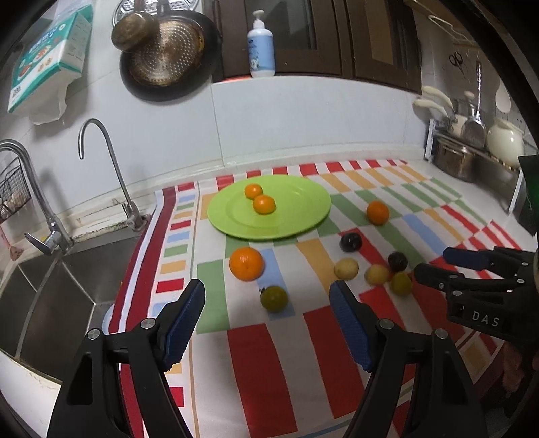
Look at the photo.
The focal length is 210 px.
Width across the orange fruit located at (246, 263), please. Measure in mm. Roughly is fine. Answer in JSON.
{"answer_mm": 41}
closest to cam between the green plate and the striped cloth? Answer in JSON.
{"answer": "striped cloth"}
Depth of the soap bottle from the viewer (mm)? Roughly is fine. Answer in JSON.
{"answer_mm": 350}
